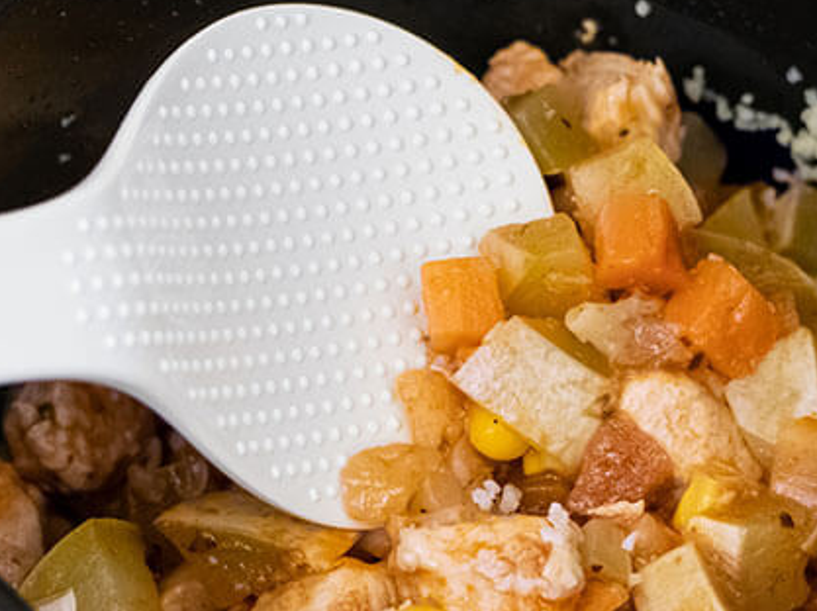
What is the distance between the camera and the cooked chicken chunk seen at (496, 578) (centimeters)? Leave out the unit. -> 35.1
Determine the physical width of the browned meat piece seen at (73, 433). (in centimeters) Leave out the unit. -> 2.4
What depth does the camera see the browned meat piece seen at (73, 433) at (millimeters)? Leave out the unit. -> 369
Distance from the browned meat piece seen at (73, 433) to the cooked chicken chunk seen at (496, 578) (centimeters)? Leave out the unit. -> 7.4
